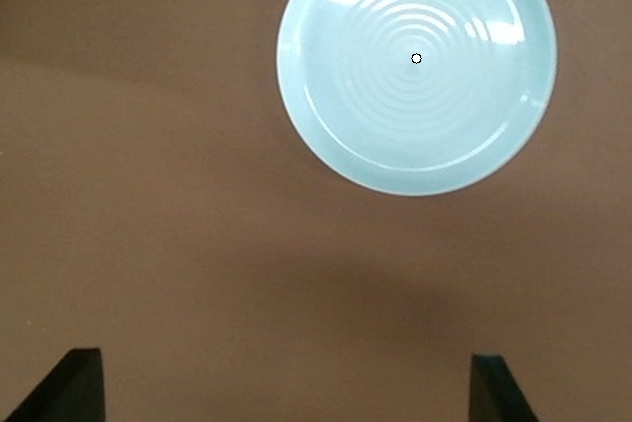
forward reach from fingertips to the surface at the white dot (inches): 10.9
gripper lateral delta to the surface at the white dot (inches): 2.8 right
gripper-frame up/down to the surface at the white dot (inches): 3.3 up
